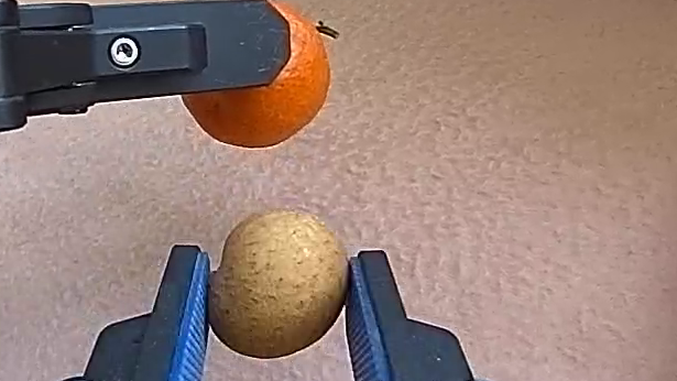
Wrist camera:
In this photo, of the tan cloth and the small brown fruit near column 280, row 279, the one closer to the camera is the small brown fruit.
The span of the small brown fruit near column 280, row 279 from edge to edge is two centimetres.
